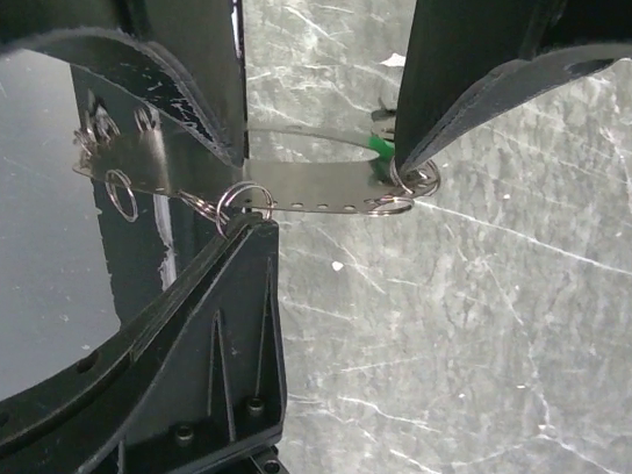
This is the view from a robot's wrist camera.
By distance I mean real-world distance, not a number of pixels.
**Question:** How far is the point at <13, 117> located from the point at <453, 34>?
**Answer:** roughly 35.1 cm

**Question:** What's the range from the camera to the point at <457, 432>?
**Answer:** Estimated at 56.4 cm.

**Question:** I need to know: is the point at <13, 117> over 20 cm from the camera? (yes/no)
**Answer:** Yes

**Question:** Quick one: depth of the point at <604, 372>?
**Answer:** Its depth is about 56.3 cm.

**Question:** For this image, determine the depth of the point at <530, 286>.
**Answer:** The point at <530, 286> sits about 49.3 cm away.

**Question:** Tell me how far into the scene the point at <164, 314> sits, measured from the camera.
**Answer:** 17.4 cm, roughly.

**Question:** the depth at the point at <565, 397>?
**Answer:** I'd estimate 57.1 cm.

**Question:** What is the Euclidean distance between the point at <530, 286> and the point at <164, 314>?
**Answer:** 41.2 cm or so.

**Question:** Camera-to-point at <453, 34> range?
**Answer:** I'd estimate 9.3 cm.

